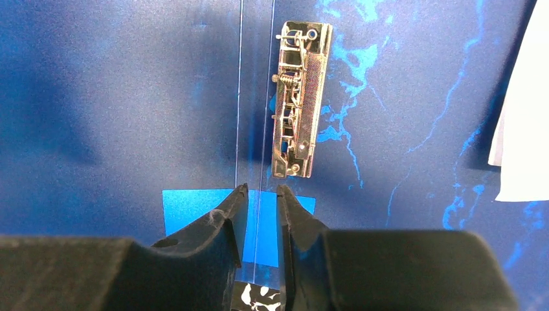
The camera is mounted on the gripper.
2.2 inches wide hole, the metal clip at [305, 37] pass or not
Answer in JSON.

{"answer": true}

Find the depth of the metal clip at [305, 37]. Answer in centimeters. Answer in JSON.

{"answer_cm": 16.3}

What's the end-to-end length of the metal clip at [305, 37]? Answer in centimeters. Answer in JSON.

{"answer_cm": 10.0}

